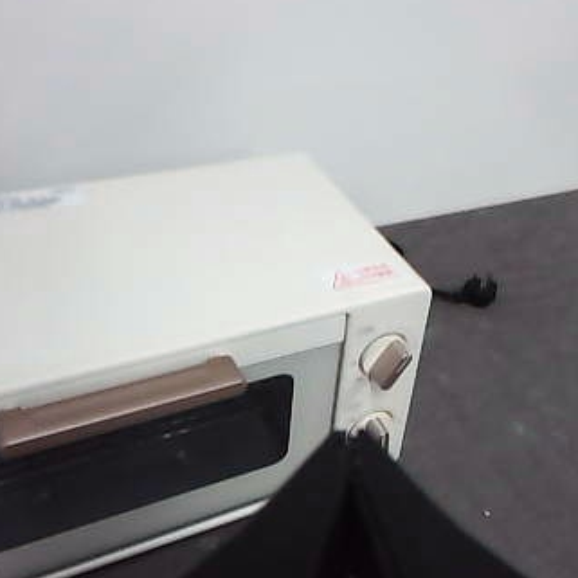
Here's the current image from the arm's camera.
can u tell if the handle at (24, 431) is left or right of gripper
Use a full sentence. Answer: To grasp the handle at (24, 431), the jaws have to slide left.
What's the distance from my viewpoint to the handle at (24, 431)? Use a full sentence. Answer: The range from the camera to the handle at (24, 431) is 42.5 cm.
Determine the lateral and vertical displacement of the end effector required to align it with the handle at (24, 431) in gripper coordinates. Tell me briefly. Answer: You'd move 17.0 cm left and 14.5 cm down.
